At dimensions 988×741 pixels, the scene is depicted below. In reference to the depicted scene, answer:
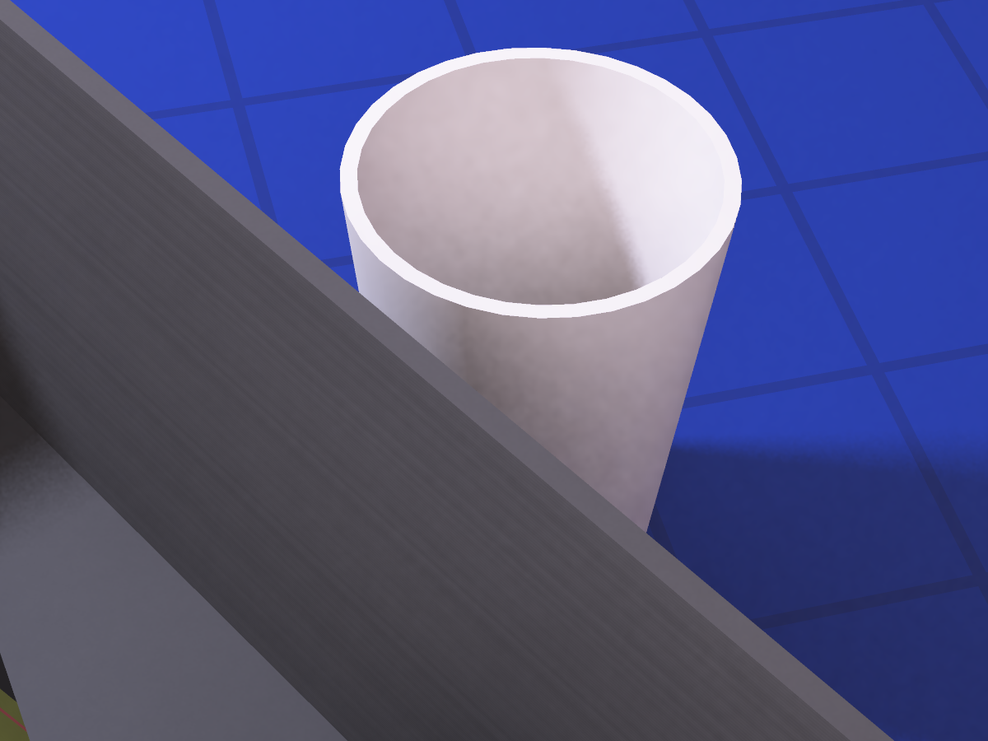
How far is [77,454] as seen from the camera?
18.48 inches

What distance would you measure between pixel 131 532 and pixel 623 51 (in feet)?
0.625

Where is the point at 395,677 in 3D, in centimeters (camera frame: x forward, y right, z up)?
(39.9, -1.7, -5.3)

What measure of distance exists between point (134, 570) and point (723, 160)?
0.145m

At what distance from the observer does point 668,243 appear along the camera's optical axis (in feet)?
1.418

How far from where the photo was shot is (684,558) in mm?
467

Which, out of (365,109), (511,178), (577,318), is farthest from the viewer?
(365,109)

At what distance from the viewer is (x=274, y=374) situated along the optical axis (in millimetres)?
375

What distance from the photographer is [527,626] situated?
1.147ft

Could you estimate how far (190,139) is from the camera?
55.1 centimetres

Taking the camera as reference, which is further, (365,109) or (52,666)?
(365,109)

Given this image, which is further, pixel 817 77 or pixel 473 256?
pixel 817 77

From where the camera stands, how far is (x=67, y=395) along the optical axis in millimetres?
457

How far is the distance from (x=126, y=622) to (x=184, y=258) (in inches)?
3.90

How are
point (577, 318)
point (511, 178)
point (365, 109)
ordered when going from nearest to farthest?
point (577, 318)
point (511, 178)
point (365, 109)

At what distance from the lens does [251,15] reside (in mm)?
584

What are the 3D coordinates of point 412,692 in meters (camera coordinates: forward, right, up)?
(0.396, -0.014, -0.055)

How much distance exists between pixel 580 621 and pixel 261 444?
0.269 feet

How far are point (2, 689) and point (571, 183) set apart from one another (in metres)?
0.169

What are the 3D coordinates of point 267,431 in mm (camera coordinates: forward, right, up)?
(389, -38, -10)

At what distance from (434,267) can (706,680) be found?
0.149 metres

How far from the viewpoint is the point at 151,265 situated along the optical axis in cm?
39.2
